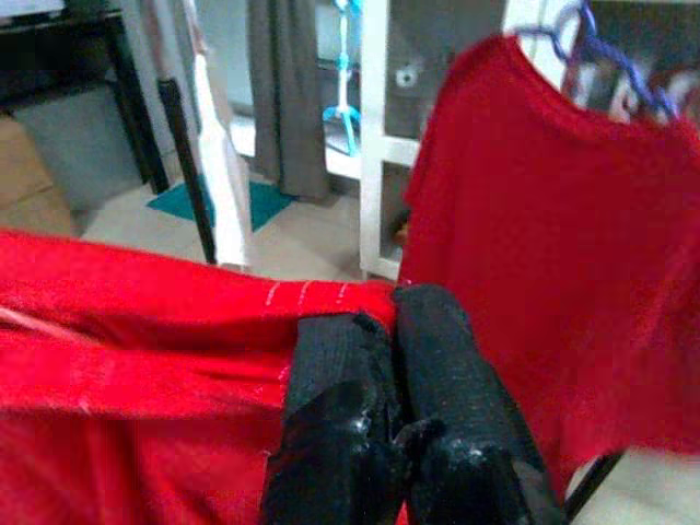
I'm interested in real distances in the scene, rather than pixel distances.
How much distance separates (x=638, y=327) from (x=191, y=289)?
368mm

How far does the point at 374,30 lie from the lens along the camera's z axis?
2.869ft

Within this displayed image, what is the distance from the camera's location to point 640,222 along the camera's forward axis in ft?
1.095

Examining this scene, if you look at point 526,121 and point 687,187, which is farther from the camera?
point 526,121

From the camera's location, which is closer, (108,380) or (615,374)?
(108,380)

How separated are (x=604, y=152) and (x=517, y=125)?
3.58 inches

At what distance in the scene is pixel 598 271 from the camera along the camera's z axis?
37.8 cm

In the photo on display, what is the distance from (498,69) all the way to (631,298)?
0.243 meters

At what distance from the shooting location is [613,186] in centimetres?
35.0

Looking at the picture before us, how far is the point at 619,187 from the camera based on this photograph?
0.346 meters

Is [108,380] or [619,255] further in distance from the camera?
[619,255]

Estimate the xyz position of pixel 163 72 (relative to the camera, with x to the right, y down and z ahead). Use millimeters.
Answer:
(-245, -243, 576)

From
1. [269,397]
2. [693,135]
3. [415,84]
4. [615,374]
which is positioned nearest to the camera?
[269,397]

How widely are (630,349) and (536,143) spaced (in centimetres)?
19.5

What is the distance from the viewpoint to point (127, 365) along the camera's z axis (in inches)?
3.78

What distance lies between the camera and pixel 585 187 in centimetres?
37.3

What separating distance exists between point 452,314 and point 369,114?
0.955 metres

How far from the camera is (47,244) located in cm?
11.2

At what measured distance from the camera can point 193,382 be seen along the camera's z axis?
91 mm

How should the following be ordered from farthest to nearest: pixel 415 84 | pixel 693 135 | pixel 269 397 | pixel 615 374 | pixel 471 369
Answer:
pixel 415 84 → pixel 615 374 → pixel 693 135 → pixel 269 397 → pixel 471 369

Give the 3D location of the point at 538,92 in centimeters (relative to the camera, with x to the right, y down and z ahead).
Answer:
(16.9, -14.7, 39.0)

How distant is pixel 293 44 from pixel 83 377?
1318mm

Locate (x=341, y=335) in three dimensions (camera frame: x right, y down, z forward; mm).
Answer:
(-1, 12, 70)
